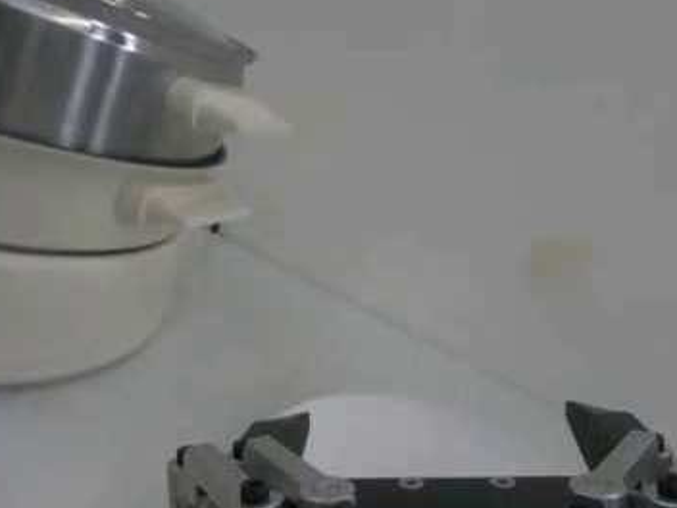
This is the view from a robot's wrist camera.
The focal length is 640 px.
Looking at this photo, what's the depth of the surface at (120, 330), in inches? 16.3 inches
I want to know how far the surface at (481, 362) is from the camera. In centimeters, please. 67.9 centimeters
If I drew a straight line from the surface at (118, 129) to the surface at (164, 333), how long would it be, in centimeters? 20.8 centimeters
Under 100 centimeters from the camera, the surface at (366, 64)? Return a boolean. true
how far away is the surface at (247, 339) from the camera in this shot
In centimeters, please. 54.2 centimeters
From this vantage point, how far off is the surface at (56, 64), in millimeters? 309 millimeters
